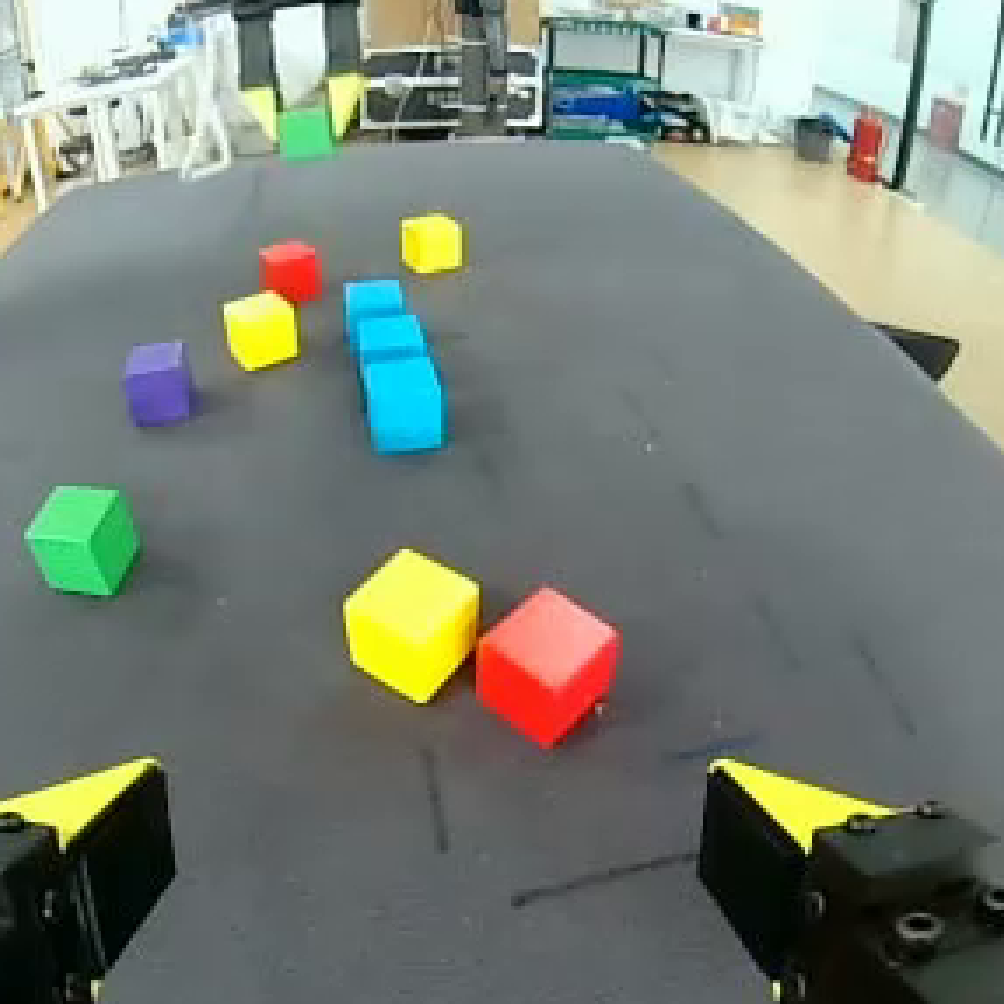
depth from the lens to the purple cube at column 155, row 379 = 0.33m
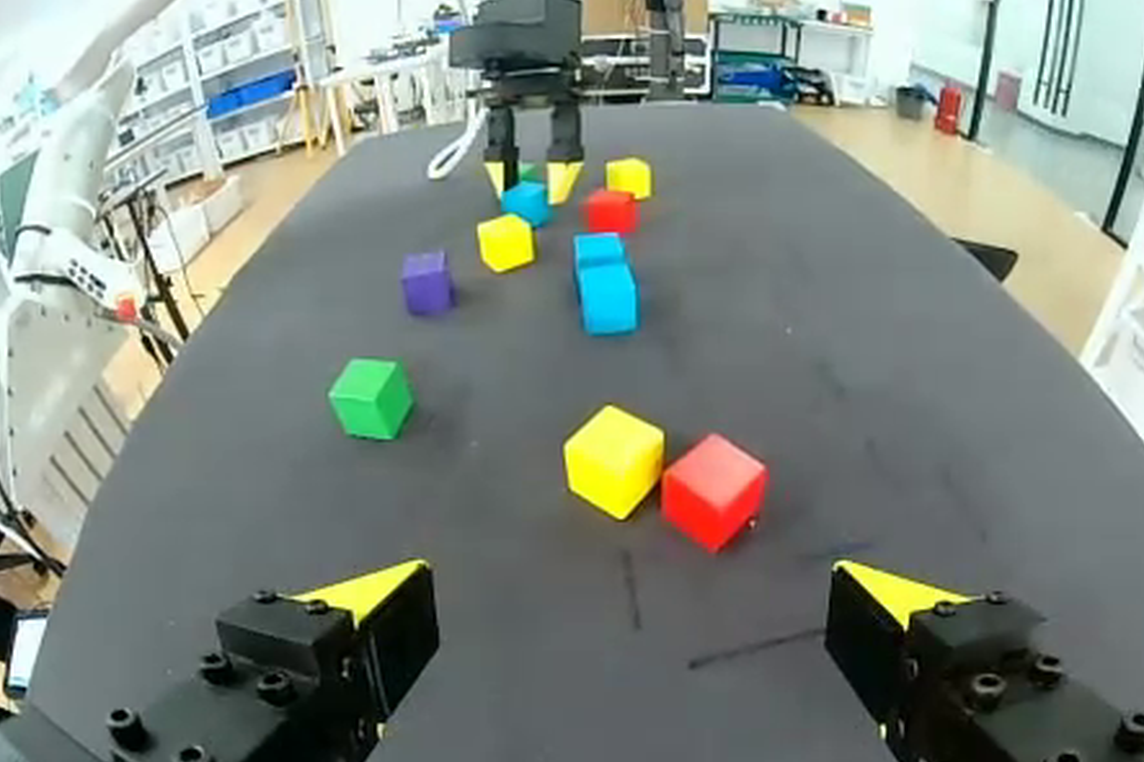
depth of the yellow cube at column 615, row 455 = 0.22m
